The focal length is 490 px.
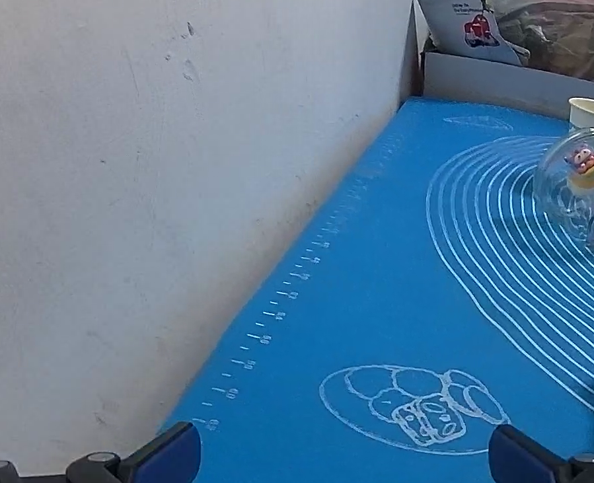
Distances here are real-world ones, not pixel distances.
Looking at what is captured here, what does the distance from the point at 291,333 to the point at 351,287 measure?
5.2 cm

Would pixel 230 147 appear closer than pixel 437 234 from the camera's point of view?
Yes

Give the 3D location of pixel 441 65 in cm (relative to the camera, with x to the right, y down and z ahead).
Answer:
(20.8, -27.0, 68.7)

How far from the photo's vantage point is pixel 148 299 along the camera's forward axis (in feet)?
0.73

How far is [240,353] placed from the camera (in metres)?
0.24

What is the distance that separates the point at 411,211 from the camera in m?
0.36

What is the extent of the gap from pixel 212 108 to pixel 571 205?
0.778ft

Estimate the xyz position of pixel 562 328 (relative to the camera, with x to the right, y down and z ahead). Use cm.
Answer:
(14.5, 4.5, 23.9)

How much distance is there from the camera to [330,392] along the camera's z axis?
21.3 cm

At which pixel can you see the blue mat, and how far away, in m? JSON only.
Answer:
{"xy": [385, 291], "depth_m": 0.277}

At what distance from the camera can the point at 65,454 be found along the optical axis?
172mm

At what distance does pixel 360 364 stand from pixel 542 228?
0.20 m

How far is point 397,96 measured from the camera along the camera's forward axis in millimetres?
640

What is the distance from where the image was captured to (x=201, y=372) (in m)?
0.23

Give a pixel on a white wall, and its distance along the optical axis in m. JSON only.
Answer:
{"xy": [49, 145], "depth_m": 0.156}

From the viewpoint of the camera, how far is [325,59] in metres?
0.38

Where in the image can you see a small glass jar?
(590, 192)

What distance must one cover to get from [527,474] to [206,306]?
0.658 ft

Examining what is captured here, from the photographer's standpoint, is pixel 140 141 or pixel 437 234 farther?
pixel 437 234

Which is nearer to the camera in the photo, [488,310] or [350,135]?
[488,310]
